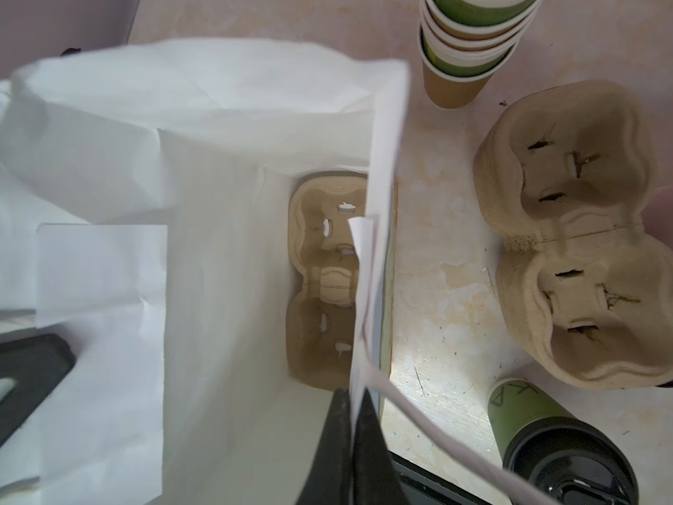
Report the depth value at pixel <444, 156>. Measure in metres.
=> approx. 0.329 m
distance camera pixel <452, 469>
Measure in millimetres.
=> approx. 338 mm
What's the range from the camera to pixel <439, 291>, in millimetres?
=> approx. 335 mm
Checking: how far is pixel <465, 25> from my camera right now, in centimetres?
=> approx. 18.6 cm
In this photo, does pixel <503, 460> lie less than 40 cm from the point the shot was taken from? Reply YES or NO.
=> YES
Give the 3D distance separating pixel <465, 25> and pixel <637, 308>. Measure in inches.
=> approx. 9.5 in
